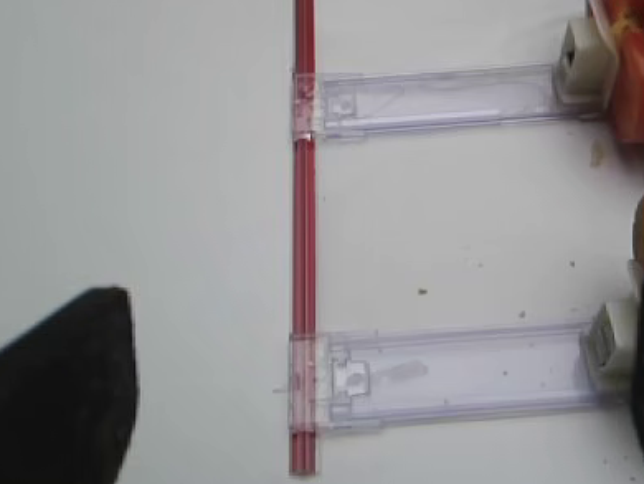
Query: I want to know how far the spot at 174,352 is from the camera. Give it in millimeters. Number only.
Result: 320
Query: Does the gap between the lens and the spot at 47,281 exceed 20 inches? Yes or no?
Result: no
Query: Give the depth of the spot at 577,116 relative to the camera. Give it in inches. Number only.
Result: 13
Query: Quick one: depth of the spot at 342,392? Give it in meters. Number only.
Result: 0.31
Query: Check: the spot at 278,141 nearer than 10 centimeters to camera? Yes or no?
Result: no
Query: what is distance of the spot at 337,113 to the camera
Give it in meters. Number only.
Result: 0.36
